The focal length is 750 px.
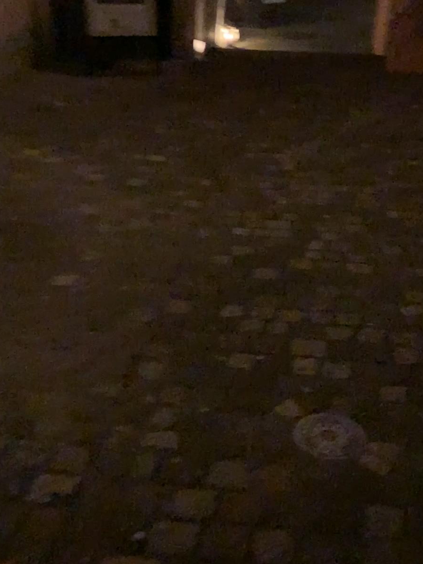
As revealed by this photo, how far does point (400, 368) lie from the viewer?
2.32m

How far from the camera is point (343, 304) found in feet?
8.87

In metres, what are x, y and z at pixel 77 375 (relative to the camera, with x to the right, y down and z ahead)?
(-0.39, 0.27, 2.24)

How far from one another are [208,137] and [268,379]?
2345 millimetres

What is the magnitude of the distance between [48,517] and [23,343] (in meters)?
0.78

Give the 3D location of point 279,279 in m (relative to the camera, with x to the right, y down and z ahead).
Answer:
(0.26, -0.01, 2.89)

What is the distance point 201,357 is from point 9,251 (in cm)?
104

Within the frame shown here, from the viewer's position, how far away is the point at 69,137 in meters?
4.18

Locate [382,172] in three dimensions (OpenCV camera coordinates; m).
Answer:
(0.92, -0.59, 4.02)

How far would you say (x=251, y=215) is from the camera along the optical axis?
11.4 feet

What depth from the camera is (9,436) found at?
198 cm

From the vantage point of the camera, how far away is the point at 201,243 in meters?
3.18

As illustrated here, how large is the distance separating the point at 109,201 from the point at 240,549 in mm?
2120

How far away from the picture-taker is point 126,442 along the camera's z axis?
78.0 inches

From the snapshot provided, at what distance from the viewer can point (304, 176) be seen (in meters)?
3.93

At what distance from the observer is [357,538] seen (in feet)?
5.59

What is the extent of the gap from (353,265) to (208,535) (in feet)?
5.07
